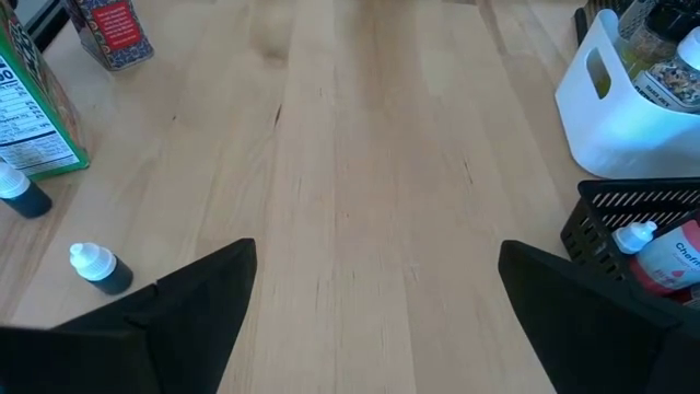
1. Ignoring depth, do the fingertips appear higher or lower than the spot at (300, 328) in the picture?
higher
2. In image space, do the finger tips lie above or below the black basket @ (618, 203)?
below
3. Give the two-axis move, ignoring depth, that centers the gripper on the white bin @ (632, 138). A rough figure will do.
right 207 mm, then up 2 mm
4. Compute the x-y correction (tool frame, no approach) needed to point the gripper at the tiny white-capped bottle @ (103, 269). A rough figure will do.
left 147 mm, then down 53 mm
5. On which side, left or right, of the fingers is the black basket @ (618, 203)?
right
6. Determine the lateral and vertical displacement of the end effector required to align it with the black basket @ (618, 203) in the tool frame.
right 183 mm, then down 38 mm
